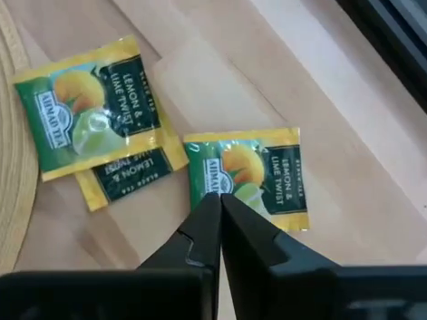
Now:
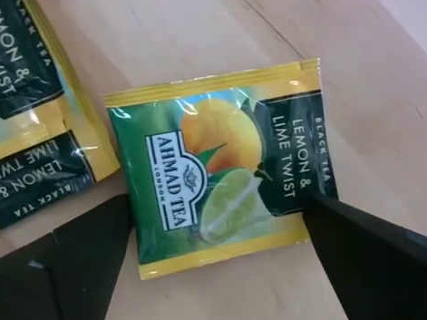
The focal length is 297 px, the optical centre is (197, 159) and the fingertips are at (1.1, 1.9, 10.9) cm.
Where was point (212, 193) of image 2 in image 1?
[235, 194]
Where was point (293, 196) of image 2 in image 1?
[281, 203]
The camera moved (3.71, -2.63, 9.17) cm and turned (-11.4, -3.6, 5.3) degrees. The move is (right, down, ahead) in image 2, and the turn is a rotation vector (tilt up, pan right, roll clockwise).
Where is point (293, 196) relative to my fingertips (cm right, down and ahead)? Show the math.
Match in image 1: (281, 203)
Lens distortion: small
Corrected for the turn = (281, 203) rotated by (11.4, 3.6, -5.3) degrees = (302, 135)
Parallax in y = 135 - 196 = -61 px
Pixels from centre = 135 - 159 = -24 px
Depth = (focal length * move down - pixels from centre * move ahead) / parallax = (297 * (-2.63) - (-24) * 9.17) / (-61) = (-781.11 - (-220.08)) / (-61) = -561.03 / (-61) = 9.2 cm
Right of the camera = (x - centre x) * depth / focal length = (293 - 197) * 9.2 / 297 = 3.0 cm
Down from the camera = (y - centre y) * depth / focal length = (196 - 159) * 9.2 / 297 = 1.1 cm
Offset = (right, down, depth) - fingertips = (3.0, 1.1, 9.2) - (1.1, 1.9, 10.9) = (1.9, -0.8, -1.7) cm
Would closing now pinch that exact spot? maybe
